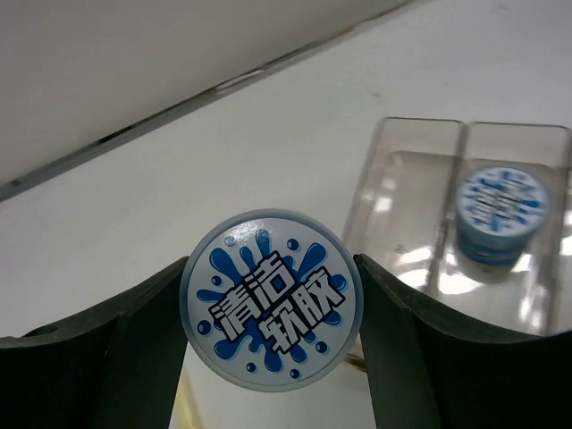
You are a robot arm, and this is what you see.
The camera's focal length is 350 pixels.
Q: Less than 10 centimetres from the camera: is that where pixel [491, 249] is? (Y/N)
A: N.
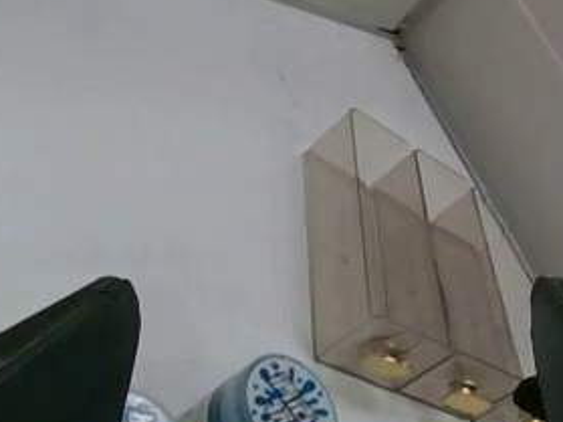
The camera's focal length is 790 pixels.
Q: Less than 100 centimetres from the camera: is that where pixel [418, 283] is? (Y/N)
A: Y.
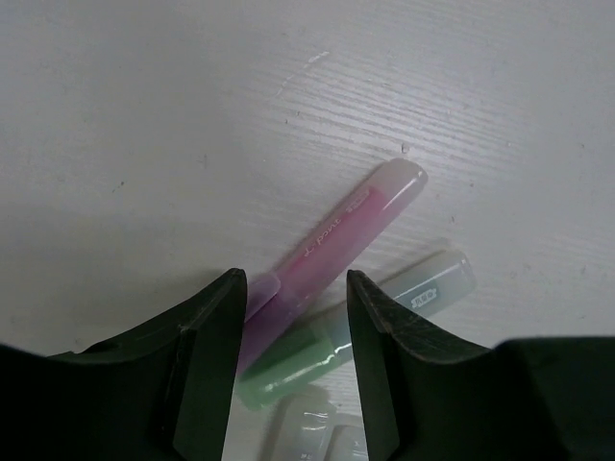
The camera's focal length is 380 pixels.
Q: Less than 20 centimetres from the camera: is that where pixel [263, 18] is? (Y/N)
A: Y.
